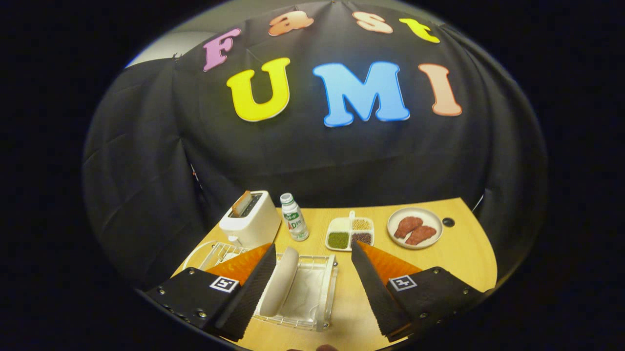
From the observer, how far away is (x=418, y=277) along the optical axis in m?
0.063

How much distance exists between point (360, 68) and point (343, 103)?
0.186 m

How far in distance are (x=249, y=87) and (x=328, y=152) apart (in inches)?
18.72

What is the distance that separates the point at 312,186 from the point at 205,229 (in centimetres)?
79.5

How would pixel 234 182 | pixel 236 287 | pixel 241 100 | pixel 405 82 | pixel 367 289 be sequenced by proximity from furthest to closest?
pixel 234 182 → pixel 241 100 → pixel 405 82 → pixel 367 289 → pixel 236 287

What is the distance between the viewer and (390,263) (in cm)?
9.6

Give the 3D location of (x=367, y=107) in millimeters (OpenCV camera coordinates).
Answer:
(190, -316, 513)

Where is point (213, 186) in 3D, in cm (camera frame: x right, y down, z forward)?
(-60.4, 3.5, 80.0)

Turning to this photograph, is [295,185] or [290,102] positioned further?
[295,185]

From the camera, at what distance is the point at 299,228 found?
1.604 feet

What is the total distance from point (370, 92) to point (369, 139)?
0.211 m

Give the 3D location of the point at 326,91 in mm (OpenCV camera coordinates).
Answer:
(38, -384, 507)

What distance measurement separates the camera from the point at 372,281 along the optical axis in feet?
0.264

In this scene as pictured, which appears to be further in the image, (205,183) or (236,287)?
(205,183)

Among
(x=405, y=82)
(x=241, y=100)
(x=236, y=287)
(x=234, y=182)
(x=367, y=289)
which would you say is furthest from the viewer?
(x=234, y=182)

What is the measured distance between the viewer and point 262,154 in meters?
0.665

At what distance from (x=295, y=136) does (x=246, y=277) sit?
0.599 metres

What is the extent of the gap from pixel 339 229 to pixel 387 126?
1.564 ft

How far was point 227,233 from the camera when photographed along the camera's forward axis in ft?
1.300

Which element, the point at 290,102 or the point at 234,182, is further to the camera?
the point at 234,182

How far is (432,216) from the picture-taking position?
45.5cm

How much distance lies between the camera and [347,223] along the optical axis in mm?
553

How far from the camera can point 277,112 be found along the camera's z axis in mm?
570
